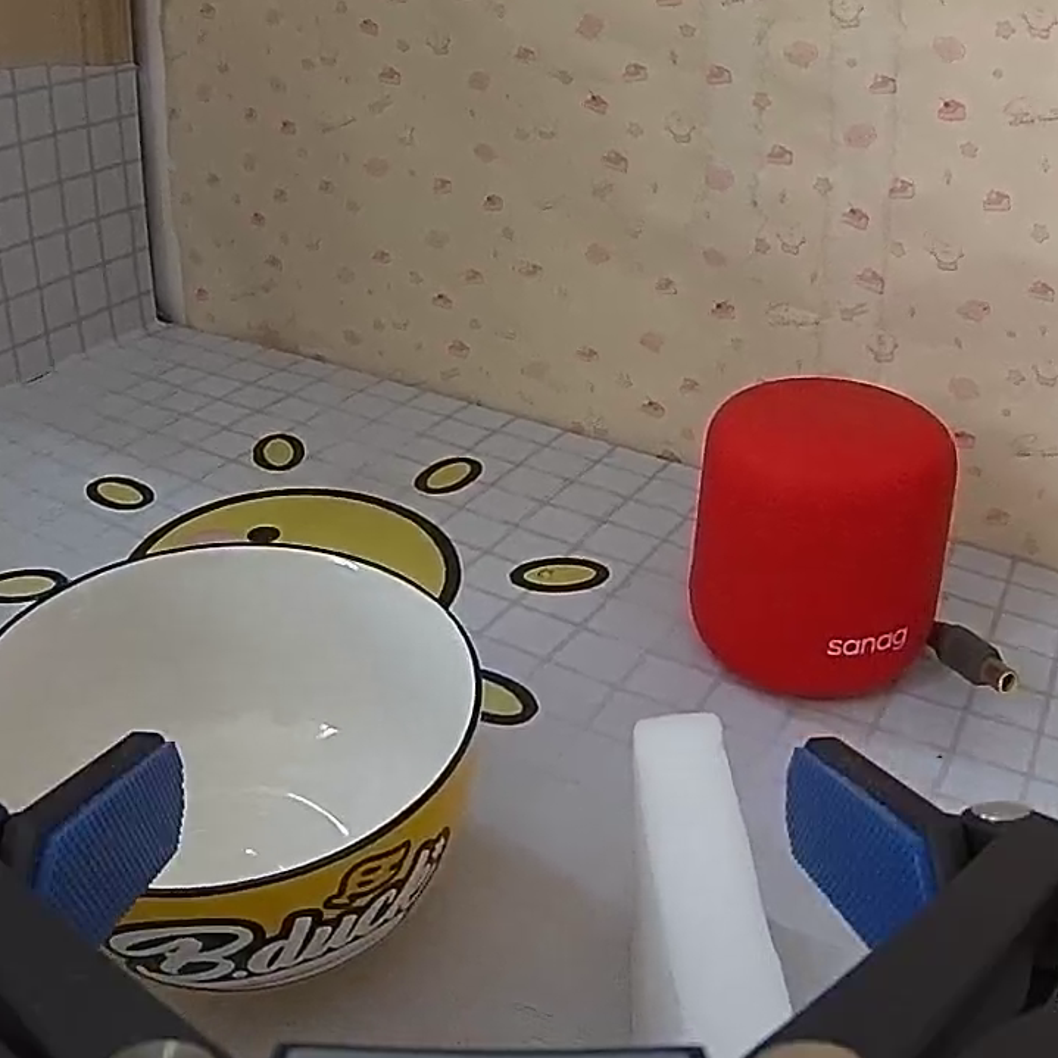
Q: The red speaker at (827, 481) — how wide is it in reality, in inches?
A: My estimate is 3 inches.
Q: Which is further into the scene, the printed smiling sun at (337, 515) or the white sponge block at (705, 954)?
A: the printed smiling sun
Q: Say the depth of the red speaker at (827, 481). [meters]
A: Close to 0.29 meters.
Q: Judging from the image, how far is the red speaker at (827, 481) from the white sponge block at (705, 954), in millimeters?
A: The distance is about 152 millimeters.
